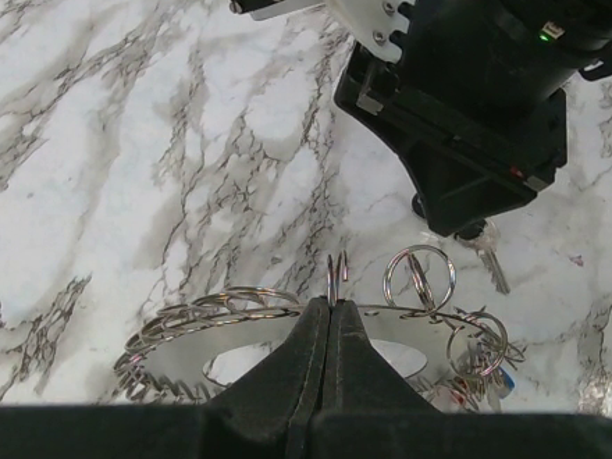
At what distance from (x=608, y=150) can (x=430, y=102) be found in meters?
0.208

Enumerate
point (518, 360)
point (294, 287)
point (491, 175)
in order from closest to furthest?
point (491, 175)
point (518, 360)
point (294, 287)

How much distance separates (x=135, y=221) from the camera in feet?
1.207

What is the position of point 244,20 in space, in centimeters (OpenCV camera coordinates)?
(-4.8, -16.6, 44.3)

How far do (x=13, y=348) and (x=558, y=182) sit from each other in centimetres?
35.3

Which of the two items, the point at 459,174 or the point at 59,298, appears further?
the point at 59,298

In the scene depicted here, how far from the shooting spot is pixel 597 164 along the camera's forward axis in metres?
0.342

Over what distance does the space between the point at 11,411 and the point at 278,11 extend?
207mm

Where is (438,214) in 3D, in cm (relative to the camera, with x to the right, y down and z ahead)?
(7.0, -0.8, 28.4)

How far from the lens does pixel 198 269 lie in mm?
346

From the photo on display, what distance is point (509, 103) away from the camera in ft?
0.677

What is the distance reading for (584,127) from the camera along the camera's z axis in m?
0.356

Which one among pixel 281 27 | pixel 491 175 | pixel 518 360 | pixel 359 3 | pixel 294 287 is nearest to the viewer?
pixel 359 3

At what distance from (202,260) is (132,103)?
0.145 m

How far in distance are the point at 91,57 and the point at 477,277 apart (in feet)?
1.112

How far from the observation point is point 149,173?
38.5cm

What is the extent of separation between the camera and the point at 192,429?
0.116ft

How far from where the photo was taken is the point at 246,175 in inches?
14.70

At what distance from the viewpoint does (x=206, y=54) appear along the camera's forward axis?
43.0 centimetres

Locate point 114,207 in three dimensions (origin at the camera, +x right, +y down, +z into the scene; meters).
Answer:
(-0.126, -0.014, 0.375)

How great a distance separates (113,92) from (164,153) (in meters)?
0.075

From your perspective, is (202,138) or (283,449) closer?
(283,449)

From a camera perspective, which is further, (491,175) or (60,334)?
(60,334)
